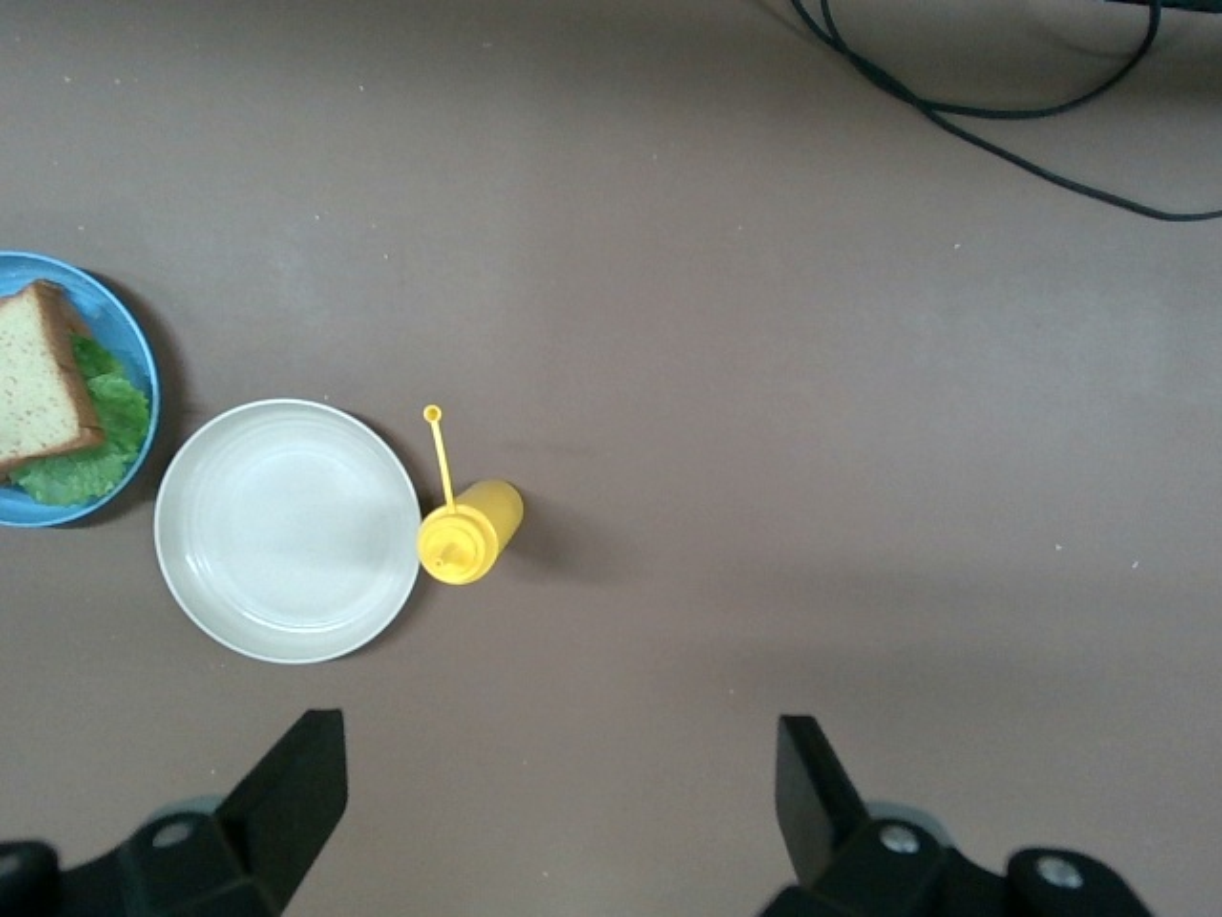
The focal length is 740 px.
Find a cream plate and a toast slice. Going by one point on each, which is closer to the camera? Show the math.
Cream plate: pixel (287, 524), depth ≈ 56.2 cm
Toast slice: pixel (48, 419), depth ≈ 50.0 cm
Comparison: 50.0 < 56.2
Closer: toast slice
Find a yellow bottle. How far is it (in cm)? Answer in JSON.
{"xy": [464, 533], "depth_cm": 42.3}
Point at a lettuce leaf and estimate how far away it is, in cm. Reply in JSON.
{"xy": [83, 476], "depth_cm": 53.3}
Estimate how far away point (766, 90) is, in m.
0.546
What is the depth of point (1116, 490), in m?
0.578
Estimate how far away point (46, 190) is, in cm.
54.4
